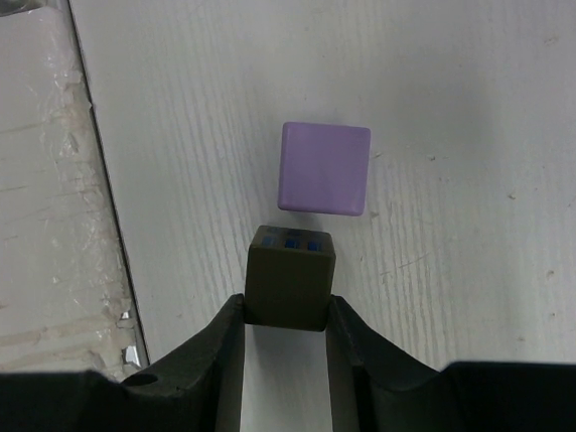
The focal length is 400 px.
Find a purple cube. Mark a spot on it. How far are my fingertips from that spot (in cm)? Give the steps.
Where the fingertips would meet: at (289, 294), depth ~ 14.9 cm
Purple cube: at (323, 157), depth ~ 13.2 cm
Ahead = object depth - fingertip depth = 13.2 - 14.9 = -1.7 cm
Right of the fingertips ~ 1.2 cm
Down from the fingertips ~ -4.8 cm
Straight-line distance = sqrt(ahead**2 + right**2 + down**2) = sqrt((-1.7)**2 + 1.2**2 + (-4.8)**2) = 5.2 cm
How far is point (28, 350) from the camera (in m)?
0.165
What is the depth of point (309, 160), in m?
0.132
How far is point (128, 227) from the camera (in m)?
0.164
